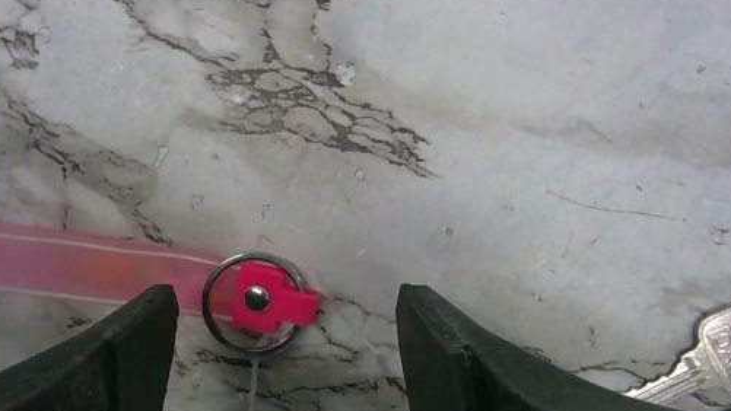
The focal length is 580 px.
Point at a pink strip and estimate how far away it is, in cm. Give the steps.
Position in the image: (15, 258)
Edge pixels: (82, 299), (91, 234)
Span in pixels = √((91 - 82)² + (299 - 234)²) = 66 px
True span ≈ 2.0 cm
Distance = focal length · true span / span in pixels = 580 · 2.0 / 66 = 17.6 cm
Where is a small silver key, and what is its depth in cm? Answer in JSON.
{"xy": [706, 368], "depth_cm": 15.7}
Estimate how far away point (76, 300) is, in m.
0.17
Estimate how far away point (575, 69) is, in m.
0.16
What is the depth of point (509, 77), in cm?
16.0
